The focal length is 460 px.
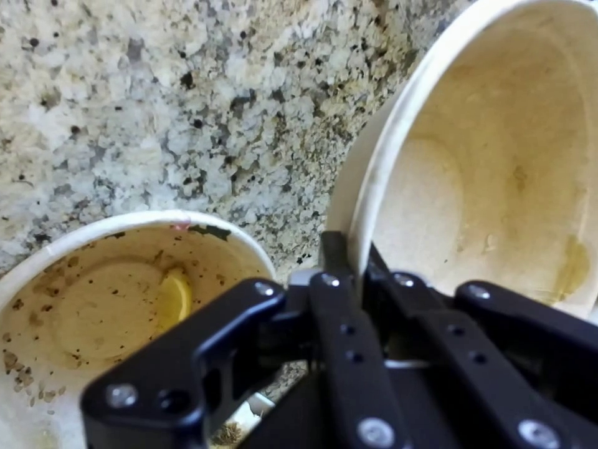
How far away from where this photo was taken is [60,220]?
0.879ft

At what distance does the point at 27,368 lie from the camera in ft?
0.943

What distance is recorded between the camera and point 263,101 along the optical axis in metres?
0.320

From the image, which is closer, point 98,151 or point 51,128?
point 51,128

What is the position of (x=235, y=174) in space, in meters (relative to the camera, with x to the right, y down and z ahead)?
(-0.047, -0.036, 0.332)

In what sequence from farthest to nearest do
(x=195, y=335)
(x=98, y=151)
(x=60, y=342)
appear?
(x=60, y=342) → (x=98, y=151) → (x=195, y=335)

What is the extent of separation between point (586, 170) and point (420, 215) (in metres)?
0.081

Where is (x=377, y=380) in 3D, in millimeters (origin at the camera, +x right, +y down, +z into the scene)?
(14, 28, 82)

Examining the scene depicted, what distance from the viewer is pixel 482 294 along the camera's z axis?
12.3cm

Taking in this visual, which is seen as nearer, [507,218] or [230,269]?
[507,218]

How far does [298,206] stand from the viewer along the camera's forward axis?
38.6 cm

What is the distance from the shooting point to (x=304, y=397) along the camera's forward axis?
0.289ft

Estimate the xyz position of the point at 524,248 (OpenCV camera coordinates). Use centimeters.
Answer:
(11.9, 1.3, 25.3)

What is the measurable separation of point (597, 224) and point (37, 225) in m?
0.303

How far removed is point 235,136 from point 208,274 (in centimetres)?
10.4

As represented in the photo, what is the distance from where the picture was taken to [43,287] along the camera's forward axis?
27.6 centimetres

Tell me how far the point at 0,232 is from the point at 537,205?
0.967 feet

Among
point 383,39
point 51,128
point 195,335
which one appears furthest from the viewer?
point 383,39

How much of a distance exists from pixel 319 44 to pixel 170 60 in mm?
112

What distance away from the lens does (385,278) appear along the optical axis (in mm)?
133

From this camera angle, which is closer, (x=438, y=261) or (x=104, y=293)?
(x=438, y=261)

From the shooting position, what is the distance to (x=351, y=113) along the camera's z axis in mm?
376

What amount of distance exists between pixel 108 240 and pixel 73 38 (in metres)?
0.121
